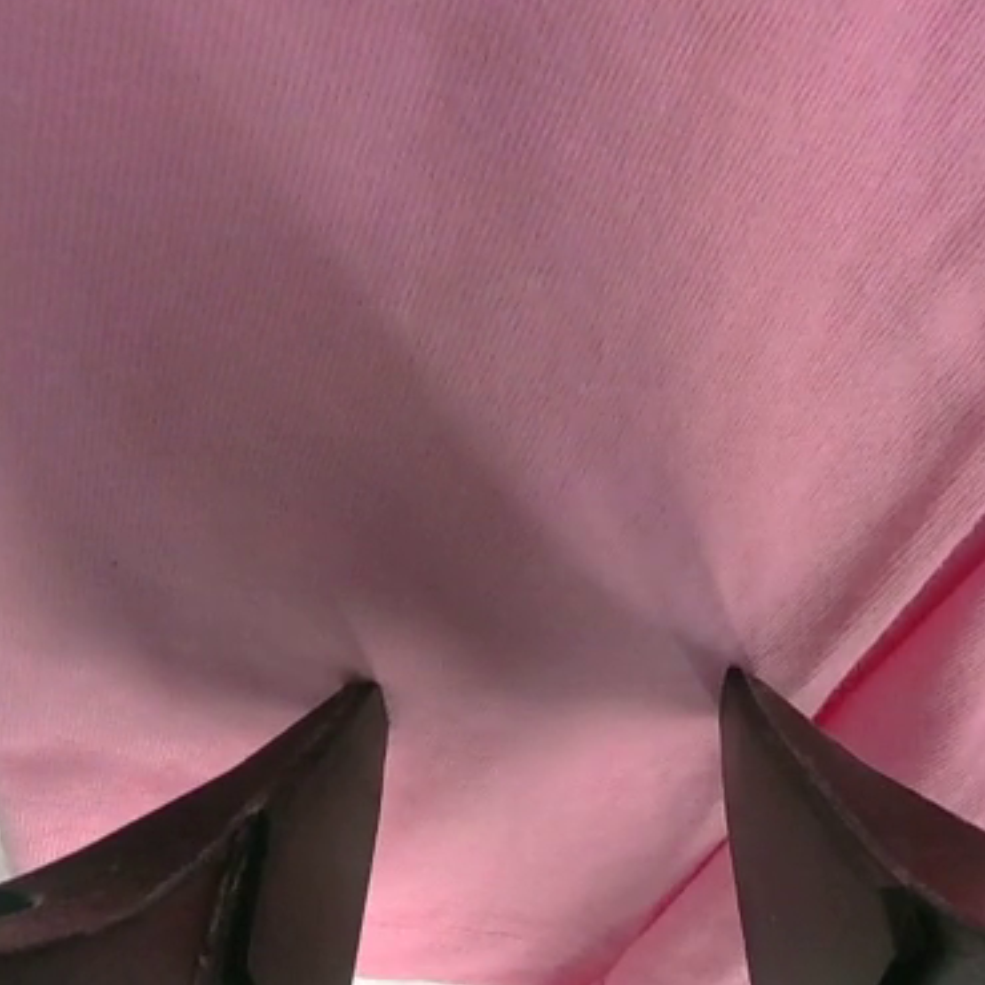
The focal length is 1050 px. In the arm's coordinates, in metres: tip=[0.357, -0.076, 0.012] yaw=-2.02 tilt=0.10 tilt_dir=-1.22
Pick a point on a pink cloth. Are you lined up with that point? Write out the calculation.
Pink cloth: pixel (571, 326)
Going straight down, the gripper lands at: (546, 698)
Offset right in the image ≈ 0.003 m
Offset up in the image ≈ 0.063 m
Image right, in the arm's axes = (cos(yaw), sin(yaw)) = (cos(-2.02), sin(-2.02)) = (-0.434, -0.901)
Image up, in the arm's axes = (-sin(yaw), cos(yaw)) = (0.901, -0.434)
Move = offset right × image right + offset up × image up = 0.003 × (-0.434, -0.901) + 0.063 × (0.901, -0.434) = (0.055, -0.030) m
Target = tip + move = (0.357, -0.076) + (0.055, -0.030) = (0.412, -0.106) m
Distance to move = √(0.055² + (-0.030)²) = 0.063 m
Lined up (within 0.02 m)? 0.063 ≥ 0.02, so no
